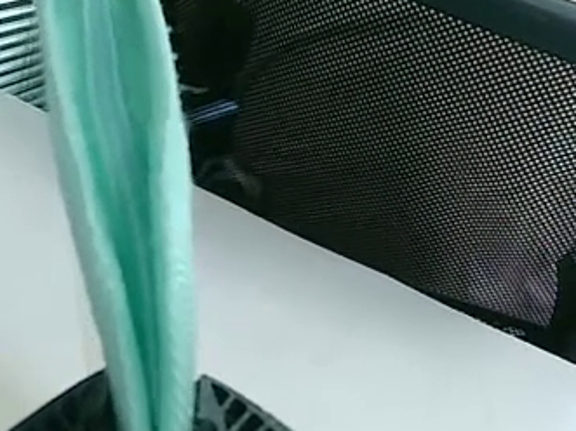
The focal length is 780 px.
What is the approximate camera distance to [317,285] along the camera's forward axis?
0.465 m

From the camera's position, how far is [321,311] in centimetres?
44.4

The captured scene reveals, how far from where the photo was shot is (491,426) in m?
0.410

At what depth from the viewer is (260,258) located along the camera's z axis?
470mm

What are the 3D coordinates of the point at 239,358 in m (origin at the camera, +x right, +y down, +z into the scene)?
(-0.024, 0.071, 0.386)

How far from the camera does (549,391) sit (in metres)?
0.453

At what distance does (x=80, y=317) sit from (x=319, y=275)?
0.519 feet

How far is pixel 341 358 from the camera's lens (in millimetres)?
415

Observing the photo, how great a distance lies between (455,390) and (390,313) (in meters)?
0.062

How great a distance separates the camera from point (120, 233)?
13.0 cm

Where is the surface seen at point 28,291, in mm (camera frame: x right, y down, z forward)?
(-128, 37, 376)

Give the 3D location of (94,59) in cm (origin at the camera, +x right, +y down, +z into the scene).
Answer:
(-3.3, -2.7, 13.6)

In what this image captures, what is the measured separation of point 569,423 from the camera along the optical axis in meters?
0.435

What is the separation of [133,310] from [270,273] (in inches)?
12.98

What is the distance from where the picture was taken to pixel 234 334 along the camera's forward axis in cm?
39.9

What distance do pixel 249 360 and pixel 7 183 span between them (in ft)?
0.596
